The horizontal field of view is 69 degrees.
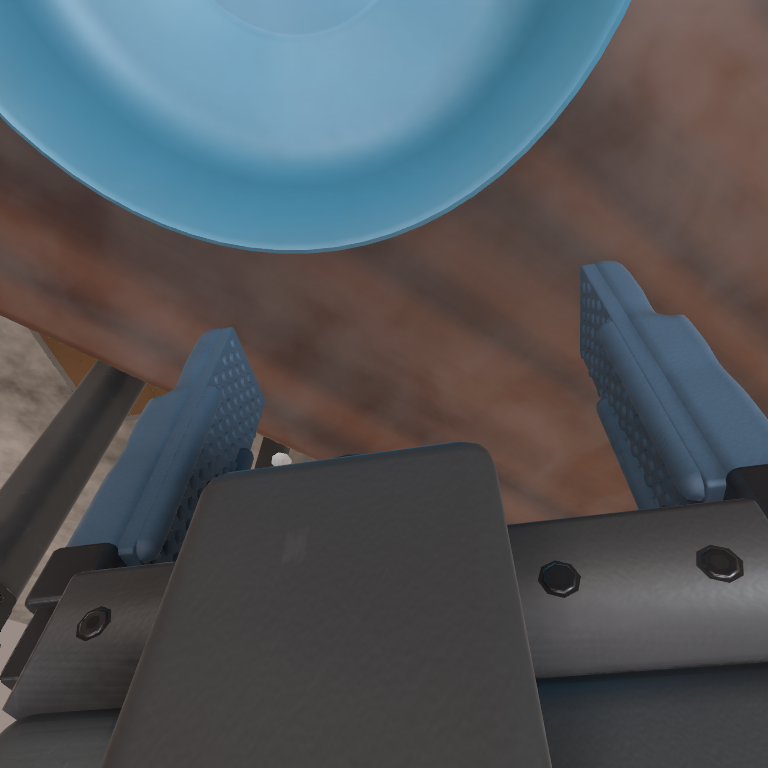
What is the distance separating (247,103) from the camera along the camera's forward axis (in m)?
0.188

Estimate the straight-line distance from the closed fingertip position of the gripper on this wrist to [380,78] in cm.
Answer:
9.3

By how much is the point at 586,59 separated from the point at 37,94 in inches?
6.07

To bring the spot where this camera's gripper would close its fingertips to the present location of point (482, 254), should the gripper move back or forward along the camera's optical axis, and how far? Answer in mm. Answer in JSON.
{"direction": "forward", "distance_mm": 78}

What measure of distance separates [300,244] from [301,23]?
0.241ft

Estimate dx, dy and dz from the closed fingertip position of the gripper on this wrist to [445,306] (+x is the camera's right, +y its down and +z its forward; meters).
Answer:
(0.021, -0.022, 0.094)

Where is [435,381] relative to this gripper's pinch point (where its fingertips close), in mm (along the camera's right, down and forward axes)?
(19, 12, 121)

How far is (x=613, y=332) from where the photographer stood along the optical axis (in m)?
0.118

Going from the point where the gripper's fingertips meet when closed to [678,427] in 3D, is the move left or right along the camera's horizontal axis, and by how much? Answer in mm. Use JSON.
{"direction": "right", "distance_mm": 43}

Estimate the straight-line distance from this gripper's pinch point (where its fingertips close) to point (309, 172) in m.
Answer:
0.077

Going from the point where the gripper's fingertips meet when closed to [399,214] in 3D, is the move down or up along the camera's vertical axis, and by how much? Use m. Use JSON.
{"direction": "up", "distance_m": 0.040}

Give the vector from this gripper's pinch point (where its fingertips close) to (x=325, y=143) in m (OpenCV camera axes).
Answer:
(-0.027, -0.071, 0.034)

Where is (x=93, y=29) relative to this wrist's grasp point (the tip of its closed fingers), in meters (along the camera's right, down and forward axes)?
(-0.097, -0.098, 0.015)

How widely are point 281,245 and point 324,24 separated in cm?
7.4

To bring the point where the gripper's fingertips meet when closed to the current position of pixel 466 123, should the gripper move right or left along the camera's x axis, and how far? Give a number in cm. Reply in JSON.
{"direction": "right", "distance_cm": 1.9}

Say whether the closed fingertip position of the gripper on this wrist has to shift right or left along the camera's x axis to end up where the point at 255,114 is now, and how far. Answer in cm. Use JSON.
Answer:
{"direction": "left", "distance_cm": 5.1}

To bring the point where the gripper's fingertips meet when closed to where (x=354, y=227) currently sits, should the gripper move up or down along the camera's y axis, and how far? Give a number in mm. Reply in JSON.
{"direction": "up", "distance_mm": 37}

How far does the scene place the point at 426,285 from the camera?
0.245 m

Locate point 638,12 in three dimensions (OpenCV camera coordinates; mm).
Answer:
(84, -122, 182)

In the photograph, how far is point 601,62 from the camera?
0.627ft
